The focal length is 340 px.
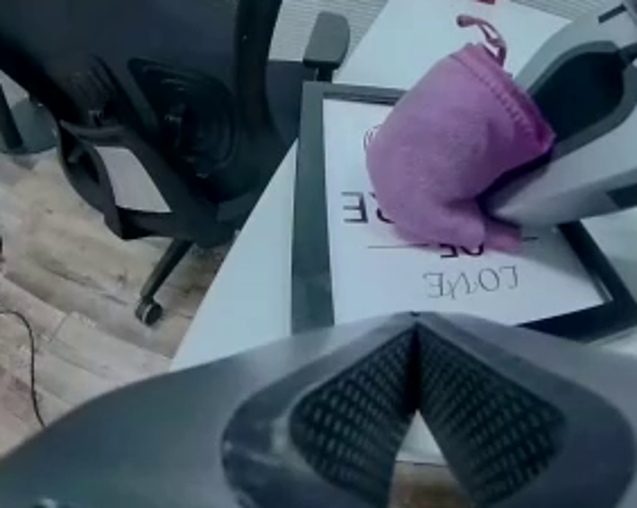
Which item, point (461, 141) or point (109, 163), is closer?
point (461, 141)

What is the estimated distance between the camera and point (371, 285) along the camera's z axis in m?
0.140

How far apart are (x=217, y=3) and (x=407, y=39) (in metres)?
0.222

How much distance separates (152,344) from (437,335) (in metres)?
0.971

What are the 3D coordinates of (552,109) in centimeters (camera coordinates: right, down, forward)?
(11.5, -6.7, 13.2)

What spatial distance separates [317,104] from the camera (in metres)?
0.213

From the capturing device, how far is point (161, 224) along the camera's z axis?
65.2cm

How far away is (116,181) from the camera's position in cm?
54.7

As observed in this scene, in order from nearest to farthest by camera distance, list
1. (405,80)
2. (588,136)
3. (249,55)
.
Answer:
(588,136) → (405,80) → (249,55)

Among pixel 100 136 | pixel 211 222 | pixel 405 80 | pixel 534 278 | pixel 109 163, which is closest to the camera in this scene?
pixel 534 278

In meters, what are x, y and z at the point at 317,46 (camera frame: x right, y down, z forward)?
(-0.020, -0.411, 0.608)

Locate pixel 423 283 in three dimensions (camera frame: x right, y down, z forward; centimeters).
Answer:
(4.3, 1.3, 14.1)

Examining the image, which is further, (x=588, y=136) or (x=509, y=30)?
(x=509, y=30)

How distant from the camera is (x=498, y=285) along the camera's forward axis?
0.139 m

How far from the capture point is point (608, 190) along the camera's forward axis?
9.7cm

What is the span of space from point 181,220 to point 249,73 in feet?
1.144

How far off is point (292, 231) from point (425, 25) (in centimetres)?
41.2

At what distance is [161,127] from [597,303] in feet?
1.964

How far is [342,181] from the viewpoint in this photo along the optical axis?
0.174 m

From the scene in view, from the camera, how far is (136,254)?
1049 mm

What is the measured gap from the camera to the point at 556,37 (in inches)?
4.70

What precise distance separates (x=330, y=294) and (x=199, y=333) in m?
0.052

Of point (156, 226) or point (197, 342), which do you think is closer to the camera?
point (197, 342)
